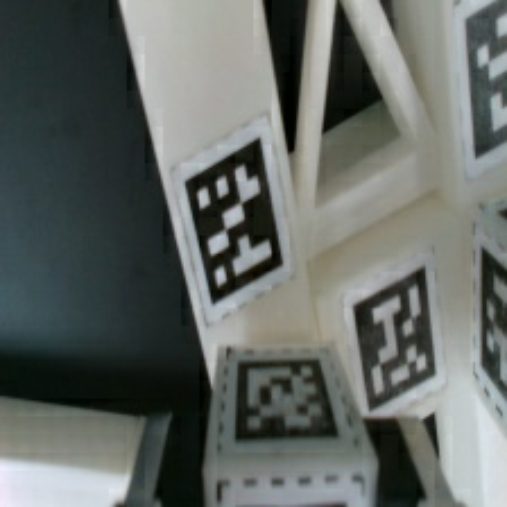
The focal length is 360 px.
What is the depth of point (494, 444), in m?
0.108
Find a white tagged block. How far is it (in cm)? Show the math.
Pixel: (231, 213)
Endpoints: (184, 230), (284, 211)
Apparent size = √((284 - 184)² + (230 - 211)²) = 102 px
True size ≈ 2.6 cm
Distance from the camera = focal length · true size / apparent size = 360 · 2.6 / 102 = 9.2 cm
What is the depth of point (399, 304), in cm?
9.8
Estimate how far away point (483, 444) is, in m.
0.108
